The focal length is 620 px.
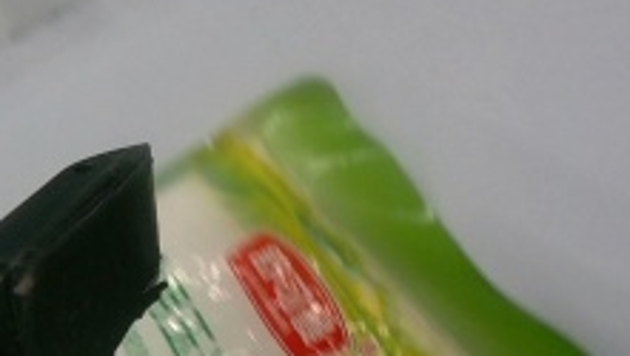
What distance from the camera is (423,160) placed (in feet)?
0.758

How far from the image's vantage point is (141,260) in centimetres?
8.7

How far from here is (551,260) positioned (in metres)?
0.198

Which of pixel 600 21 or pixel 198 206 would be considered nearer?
pixel 198 206

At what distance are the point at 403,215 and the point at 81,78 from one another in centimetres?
16.5

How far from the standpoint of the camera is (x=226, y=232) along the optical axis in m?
0.181

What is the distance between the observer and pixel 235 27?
0.295 metres

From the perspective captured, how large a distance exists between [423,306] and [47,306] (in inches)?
4.86

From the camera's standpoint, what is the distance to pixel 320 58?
0.275m

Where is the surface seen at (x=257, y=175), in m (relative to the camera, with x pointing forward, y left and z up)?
(0.201, 0.018, 0.001)

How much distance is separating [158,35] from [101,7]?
0.044 m

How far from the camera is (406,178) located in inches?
8.25

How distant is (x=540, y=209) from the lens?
211 millimetres

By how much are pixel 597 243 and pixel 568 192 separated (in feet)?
0.073

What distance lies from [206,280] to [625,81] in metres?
0.188

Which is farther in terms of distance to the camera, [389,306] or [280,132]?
[280,132]

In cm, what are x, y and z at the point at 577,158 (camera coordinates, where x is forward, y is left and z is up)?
(22.4, -9.7, 0.7)

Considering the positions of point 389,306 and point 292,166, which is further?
point 292,166

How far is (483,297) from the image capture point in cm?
18.5

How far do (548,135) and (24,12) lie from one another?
24.6 cm

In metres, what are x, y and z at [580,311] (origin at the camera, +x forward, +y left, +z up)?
(0.186, -0.081, -0.041)

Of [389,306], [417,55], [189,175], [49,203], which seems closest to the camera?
[49,203]

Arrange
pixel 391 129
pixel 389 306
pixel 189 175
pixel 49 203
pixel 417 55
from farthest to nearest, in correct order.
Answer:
pixel 417 55 > pixel 391 129 > pixel 189 175 > pixel 389 306 > pixel 49 203
